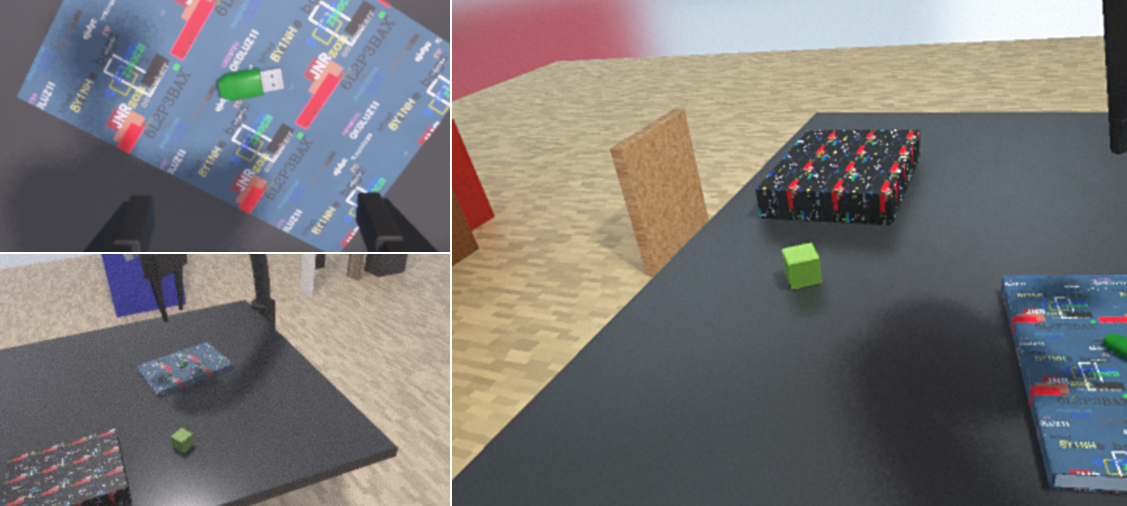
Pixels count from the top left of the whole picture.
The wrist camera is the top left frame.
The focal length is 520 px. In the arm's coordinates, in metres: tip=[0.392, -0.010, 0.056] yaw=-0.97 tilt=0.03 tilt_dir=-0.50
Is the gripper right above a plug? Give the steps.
Plug: at (249, 83)
Where the gripper would land: (240, 79)
Offset right in the image ≈ 0.005 m
Offset up in the image ≈ -0.002 m
Image right, in the arm's axes = (cos(yaw), sin(yaw)) = (cos(-0.97), sin(-0.97)) = (0.565, -0.825)
Image up, in the arm's axes = (-sin(yaw), cos(yaw)) = (0.825, 0.565)
Move = offset right * image right + offset up * image up = 0.005 * (0.565, -0.825) + (-0.002) * (0.825, 0.565) = (0.001, -0.005) m
New position = tip + move = (0.392, -0.010) + (0.001, -0.005) = (0.393, -0.015) m
Distance to move = sqrt(0.001^2 + (-0.005)^2) = 0.005 m
Lined up (within 0.02 m)? 0.005 < 0.02, so yes
